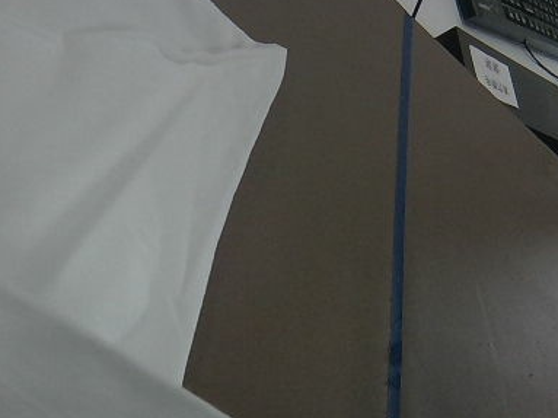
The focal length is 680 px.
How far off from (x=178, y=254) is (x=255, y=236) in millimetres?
57

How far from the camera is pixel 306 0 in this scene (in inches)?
16.89

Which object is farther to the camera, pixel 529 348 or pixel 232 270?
pixel 529 348

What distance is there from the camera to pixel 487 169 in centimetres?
53.8

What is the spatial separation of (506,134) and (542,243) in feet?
0.315

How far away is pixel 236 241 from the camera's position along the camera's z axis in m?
0.320

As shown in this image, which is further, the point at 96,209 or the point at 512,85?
the point at 512,85

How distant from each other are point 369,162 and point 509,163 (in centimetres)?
20.0

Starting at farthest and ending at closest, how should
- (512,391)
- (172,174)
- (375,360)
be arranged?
(512,391)
(375,360)
(172,174)

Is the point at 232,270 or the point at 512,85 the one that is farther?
the point at 512,85

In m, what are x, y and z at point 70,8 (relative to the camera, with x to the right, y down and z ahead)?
(-0.090, -0.086, 0.291)

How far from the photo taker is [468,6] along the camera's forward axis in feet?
2.830

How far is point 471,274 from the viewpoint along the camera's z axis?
18.44 inches

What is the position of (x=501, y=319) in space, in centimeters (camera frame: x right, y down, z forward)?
(15.6, 7.8, 48.1)

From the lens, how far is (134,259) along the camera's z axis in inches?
10.41

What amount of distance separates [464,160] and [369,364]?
21.4 cm

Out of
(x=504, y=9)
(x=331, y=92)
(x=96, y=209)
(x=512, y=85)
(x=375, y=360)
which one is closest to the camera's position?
(x=96, y=209)

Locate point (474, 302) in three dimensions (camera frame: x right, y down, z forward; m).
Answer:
(0.131, 0.063, 0.460)

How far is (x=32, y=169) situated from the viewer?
0.821 feet

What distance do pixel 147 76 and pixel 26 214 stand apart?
3.77 inches

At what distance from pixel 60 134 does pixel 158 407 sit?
0.374 ft

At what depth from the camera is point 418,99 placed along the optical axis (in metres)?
0.493

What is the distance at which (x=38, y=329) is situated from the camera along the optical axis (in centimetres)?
21.8
